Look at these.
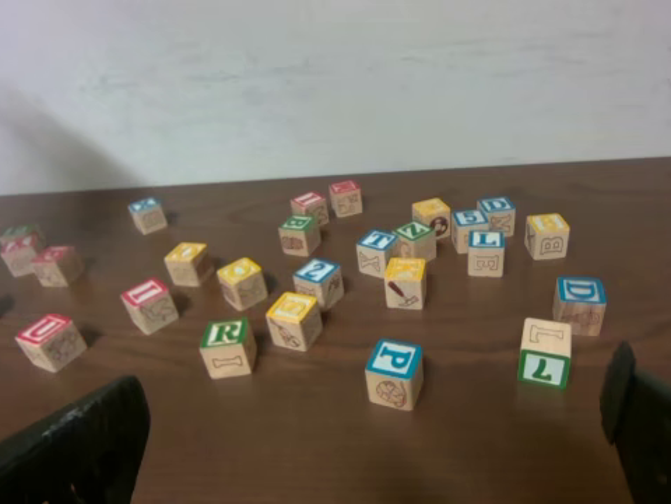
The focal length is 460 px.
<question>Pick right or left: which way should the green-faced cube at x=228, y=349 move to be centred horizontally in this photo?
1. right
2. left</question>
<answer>1</answer>
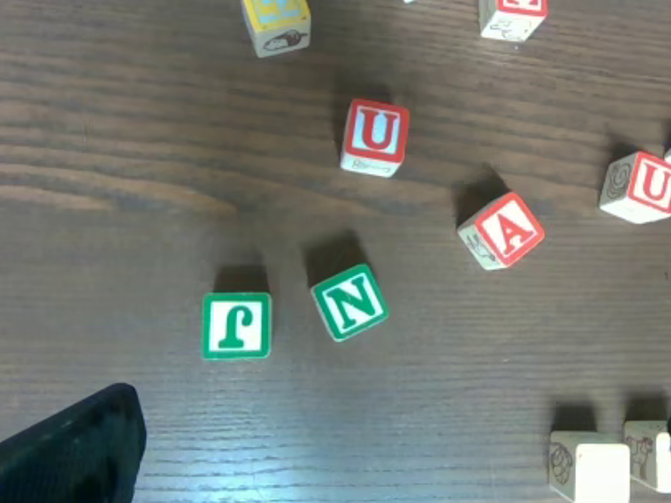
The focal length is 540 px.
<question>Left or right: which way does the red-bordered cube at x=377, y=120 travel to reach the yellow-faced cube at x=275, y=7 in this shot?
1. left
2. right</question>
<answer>1</answer>
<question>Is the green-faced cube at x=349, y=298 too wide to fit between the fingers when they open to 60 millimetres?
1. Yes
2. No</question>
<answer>2</answer>
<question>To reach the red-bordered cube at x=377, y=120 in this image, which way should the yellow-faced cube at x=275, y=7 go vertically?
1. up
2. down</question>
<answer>2</answer>
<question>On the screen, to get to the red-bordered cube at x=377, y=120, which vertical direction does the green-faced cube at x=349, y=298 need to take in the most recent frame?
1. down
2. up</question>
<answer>2</answer>
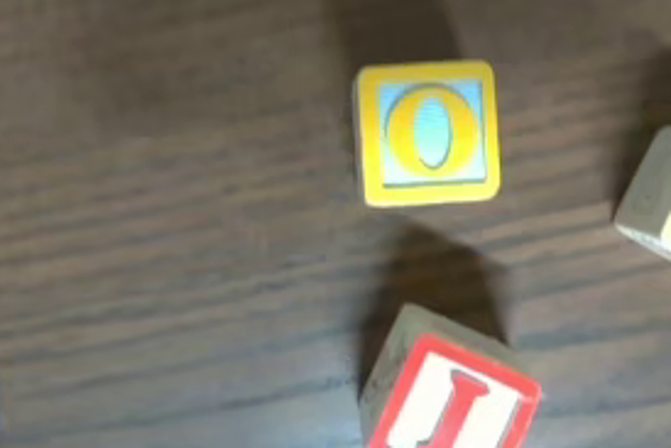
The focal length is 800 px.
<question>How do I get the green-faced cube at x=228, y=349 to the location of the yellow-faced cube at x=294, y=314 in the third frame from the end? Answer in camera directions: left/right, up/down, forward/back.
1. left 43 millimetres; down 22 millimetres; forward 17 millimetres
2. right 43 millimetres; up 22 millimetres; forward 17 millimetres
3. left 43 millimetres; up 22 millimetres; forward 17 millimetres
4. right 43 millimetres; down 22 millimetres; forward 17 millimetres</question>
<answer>2</answer>
